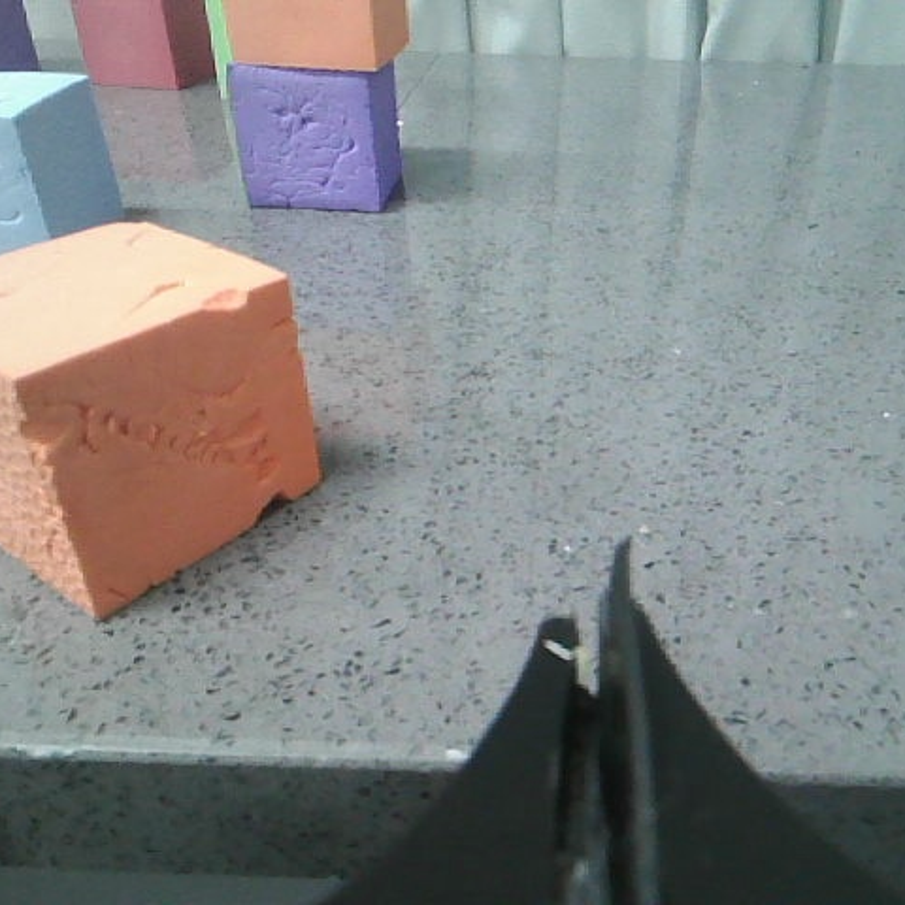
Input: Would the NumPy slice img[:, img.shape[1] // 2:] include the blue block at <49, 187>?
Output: no
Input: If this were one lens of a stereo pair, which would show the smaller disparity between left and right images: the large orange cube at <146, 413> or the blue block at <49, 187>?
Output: the blue block
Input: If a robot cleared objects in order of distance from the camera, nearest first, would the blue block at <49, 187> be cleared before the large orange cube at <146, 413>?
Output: no
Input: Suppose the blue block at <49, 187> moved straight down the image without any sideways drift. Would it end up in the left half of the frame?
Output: yes
